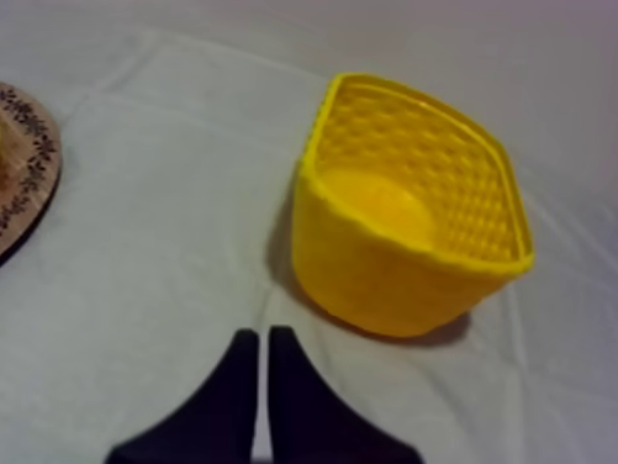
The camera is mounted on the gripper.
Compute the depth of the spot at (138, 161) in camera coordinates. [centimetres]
approx. 40.4 centimetres

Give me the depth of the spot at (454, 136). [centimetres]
approx. 44.4 centimetres

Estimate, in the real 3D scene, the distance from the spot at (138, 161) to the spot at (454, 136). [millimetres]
approx. 296 millimetres

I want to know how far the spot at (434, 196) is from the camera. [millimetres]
approx. 472 millimetres

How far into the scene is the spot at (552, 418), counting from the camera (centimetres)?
approx. 35.2 centimetres

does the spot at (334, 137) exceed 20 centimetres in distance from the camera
yes

